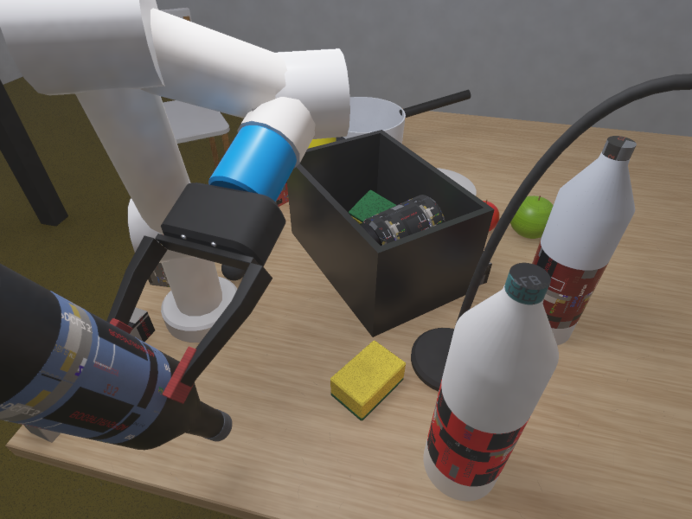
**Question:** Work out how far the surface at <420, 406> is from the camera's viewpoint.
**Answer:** 0.60 m

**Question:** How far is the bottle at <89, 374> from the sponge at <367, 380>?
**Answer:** 0.37 m

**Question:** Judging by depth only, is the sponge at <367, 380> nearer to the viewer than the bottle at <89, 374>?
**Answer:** no

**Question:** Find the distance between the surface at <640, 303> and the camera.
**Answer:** 0.74 m

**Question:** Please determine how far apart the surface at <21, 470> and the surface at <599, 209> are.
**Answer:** 1.61 m

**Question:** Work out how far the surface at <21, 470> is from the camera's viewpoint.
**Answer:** 1.30 m

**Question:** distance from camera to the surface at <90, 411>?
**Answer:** 0.28 m

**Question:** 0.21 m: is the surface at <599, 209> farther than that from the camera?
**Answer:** yes

